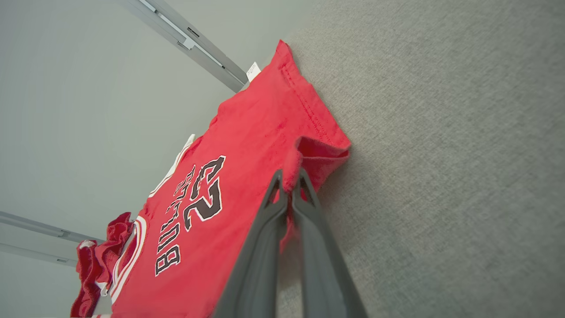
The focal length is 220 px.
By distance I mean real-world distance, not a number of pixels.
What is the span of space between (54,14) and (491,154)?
822 millimetres

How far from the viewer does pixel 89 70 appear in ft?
1.853

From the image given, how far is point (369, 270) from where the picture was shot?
118 mm

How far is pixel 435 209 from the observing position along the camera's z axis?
110mm

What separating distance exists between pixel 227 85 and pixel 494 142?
676mm

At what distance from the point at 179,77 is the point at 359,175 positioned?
654mm

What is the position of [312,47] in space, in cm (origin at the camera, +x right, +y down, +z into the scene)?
(3.9, -13.9, 26.9)

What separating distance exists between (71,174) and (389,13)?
0.993 m

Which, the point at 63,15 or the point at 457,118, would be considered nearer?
the point at 457,118

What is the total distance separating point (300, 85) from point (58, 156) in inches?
34.40

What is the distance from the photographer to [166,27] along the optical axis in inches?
22.09

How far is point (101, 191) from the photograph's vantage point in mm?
789

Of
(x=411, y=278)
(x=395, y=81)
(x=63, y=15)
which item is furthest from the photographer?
(x=63, y=15)

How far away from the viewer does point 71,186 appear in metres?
0.748

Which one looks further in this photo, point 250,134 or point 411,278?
point 250,134

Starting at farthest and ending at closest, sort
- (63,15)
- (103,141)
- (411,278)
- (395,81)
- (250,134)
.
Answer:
(103,141) → (63,15) → (250,134) → (395,81) → (411,278)

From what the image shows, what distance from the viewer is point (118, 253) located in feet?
1.473

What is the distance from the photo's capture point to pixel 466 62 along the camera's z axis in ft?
0.423

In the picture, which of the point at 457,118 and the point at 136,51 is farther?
the point at 136,51

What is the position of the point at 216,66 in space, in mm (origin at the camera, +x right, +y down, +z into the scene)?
(-195, -277, 647)

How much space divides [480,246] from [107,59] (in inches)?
30.97

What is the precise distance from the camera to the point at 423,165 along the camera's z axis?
0.122 meters

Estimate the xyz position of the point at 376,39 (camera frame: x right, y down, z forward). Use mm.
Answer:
(85, -107, 192)
